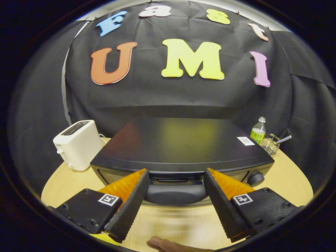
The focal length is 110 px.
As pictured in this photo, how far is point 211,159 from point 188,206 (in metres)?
0.197

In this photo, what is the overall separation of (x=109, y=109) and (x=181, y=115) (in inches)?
15.39

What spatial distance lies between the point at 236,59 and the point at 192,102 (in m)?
0.426

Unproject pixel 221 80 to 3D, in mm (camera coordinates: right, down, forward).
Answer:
(275, -277, 515)

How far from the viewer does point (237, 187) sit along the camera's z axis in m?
0.081

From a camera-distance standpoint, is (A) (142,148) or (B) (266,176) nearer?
(A) (142,148)

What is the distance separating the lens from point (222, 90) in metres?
0.527

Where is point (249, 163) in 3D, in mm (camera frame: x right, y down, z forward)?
(129, 67, 139)

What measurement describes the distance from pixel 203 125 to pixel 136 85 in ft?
1.409

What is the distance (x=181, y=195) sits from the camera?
11.2cm

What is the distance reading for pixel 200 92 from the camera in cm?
53.9

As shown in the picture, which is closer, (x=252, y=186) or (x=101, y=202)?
(x=101, y=202)

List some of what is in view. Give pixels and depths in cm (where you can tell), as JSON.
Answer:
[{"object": "small green-labelled bottle", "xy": [258, 131], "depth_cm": 32.0}, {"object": "round knob", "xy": [255, 178], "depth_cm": 13.6}, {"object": "glass cup", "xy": [271, 143]}, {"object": "white slot toaster", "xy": [79, 144], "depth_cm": 31.7}, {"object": "round wooden table", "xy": [174, 223]}, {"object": "black toaster oven", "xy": [181, 147], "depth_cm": 19.3}]

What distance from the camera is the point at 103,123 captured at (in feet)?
1.972

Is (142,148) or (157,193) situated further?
(142,148)

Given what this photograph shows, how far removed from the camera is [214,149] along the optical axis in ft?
0.602

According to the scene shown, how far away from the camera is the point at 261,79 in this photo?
18.47 inches

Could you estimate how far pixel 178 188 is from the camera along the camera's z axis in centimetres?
11.7
